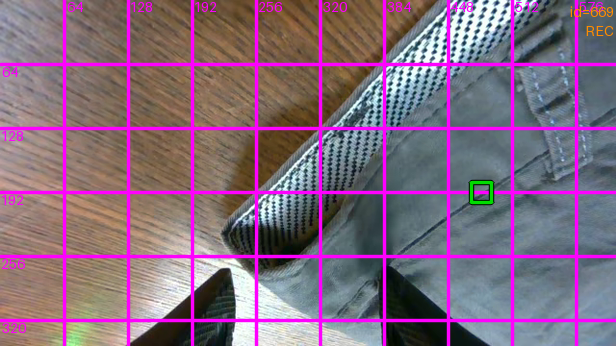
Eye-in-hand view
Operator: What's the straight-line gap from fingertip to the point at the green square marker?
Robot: 6.4 cm, roughly.
